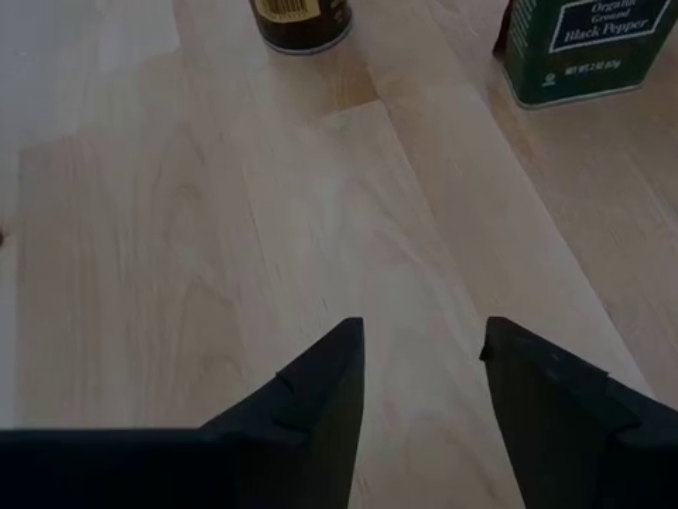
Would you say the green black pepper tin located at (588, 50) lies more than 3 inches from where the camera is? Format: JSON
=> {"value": true}
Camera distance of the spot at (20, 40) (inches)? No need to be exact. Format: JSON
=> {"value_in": 11}
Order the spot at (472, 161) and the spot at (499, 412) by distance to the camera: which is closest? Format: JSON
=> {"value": "spot at (499, 412)"}
